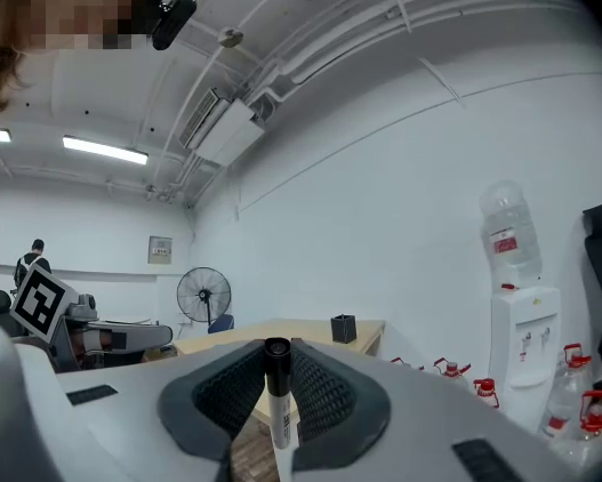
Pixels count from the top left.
Query: How far from the camera would you say the pen holder located at column 343, row 328 is, in m?
Result: 0.74 m.
Query: Camera distance of point column 147, row 143, in m?
Result: 1.84 m.
Query: The marker located at column 278, row 410 and point column 217, row 305: which is further from the camera?
Result: Point column 217, row 305.
Query: From the camera's viewpoint, is point column 234, row 166 closer in than point column 274, row 284? Reply YES or NO.
Result: NO.
Query: What distance separates point column 133, row 174 from the marker located at column 278, row 410, in m?
Result: 3.88 m.
Query: Say the depth of point column 141, row 182. Use m.
Result: 2.34 m.
